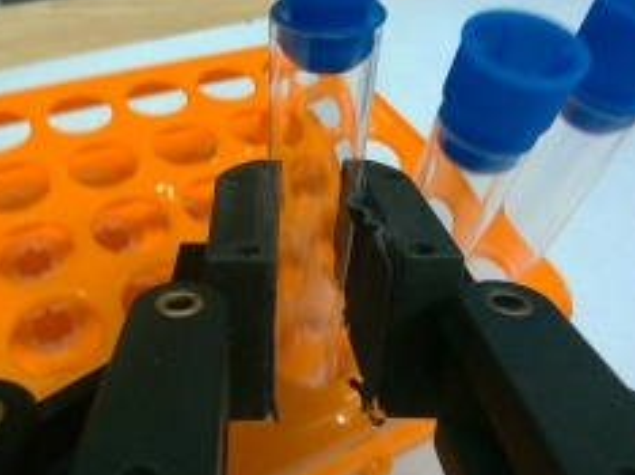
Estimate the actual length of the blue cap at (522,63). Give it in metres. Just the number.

0.022

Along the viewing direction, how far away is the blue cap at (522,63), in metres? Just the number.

0.077

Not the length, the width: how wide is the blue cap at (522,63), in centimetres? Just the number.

1.6

